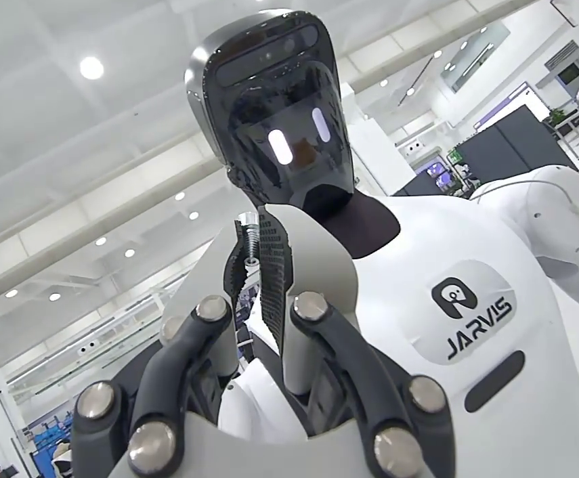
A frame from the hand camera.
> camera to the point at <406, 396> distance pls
~0.073 m
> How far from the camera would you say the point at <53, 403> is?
~6.067 m
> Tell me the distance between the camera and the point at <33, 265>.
~4.791 m
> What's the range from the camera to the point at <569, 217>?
~0.373 m
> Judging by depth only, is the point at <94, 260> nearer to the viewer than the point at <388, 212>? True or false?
False
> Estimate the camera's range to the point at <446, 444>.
~0.065 m
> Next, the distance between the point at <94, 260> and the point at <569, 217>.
~7.157 m
